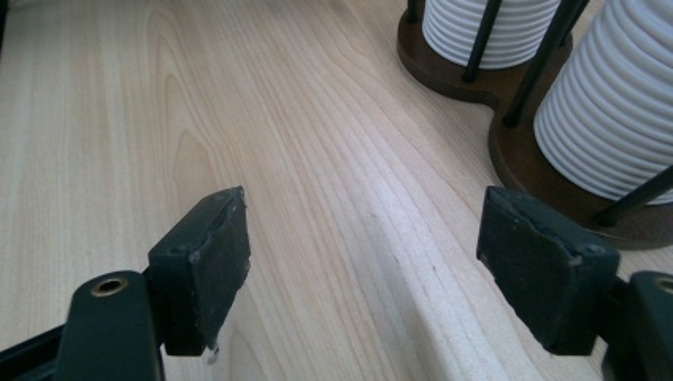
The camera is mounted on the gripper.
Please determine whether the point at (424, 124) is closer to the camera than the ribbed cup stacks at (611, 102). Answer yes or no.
no

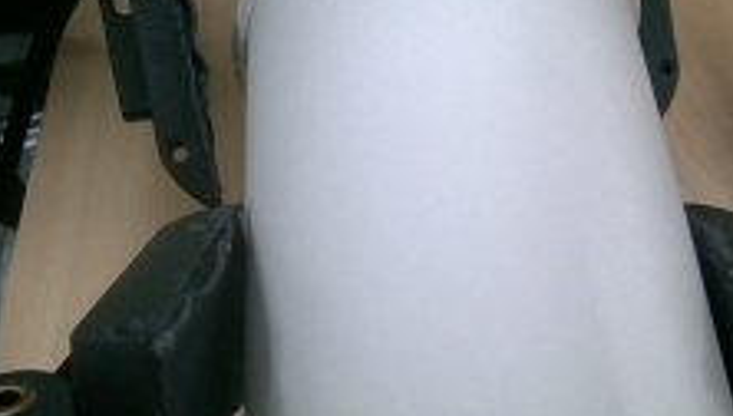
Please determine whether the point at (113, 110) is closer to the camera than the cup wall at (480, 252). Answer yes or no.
no

